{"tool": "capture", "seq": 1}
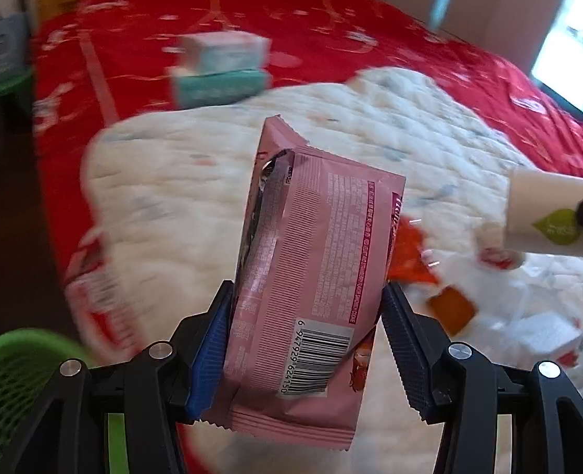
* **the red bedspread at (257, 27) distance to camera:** 32.6 inches
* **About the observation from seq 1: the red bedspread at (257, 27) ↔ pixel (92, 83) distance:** 22.3 inches
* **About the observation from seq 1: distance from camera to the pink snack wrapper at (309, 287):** 4.2 inches
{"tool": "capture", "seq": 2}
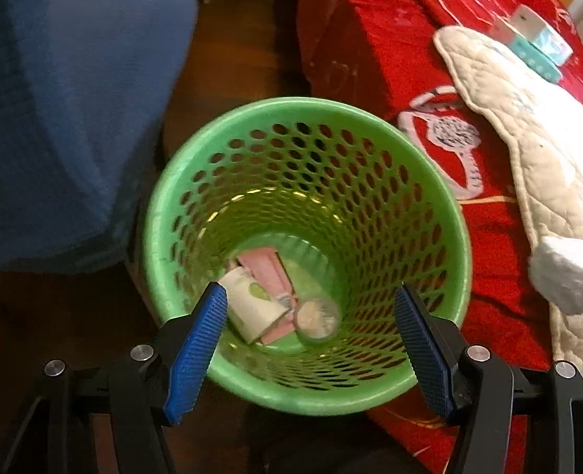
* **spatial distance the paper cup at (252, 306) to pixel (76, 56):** 14.1 inches
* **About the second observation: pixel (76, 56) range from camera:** 10.1 inches
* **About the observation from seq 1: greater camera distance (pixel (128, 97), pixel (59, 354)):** pixel (128, 97)
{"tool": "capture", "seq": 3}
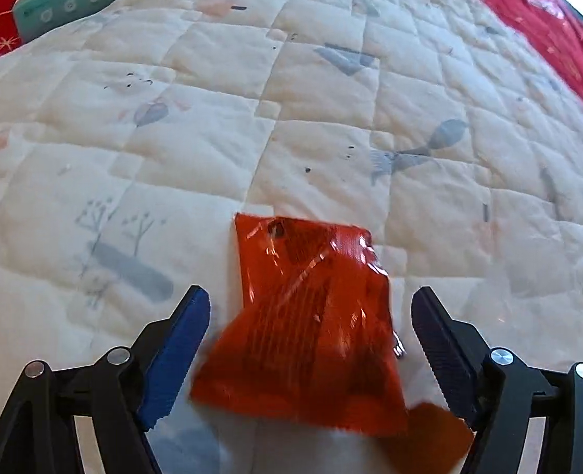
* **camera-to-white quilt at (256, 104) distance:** 7.4 inches
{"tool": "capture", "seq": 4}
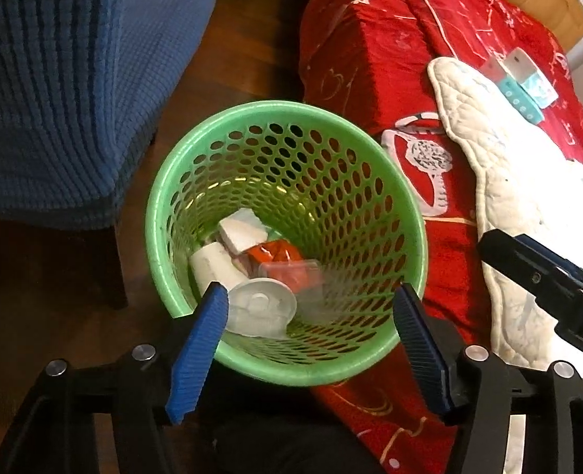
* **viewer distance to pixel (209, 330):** 3.9 inches
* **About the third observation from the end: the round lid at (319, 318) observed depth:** 17.0 inches
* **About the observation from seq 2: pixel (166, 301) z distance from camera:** 7.8 inches
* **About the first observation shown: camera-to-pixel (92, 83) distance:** 19.0 inches
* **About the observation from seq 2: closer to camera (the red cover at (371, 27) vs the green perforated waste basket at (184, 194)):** the green perforated waste basket
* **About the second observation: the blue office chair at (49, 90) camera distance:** 9.2 inches
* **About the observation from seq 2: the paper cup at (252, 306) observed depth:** 14.8 inches
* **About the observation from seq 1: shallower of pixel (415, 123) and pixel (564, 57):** pixel (415, 123)
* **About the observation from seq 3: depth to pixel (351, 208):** 6.8 inches
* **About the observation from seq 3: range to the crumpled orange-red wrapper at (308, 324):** 4.7 inches
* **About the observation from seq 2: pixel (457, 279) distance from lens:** 9.9 inches
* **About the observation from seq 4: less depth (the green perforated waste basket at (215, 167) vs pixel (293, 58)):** the green perforated waste basket at (215, 167)
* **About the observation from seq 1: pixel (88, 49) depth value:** 22.3 inches
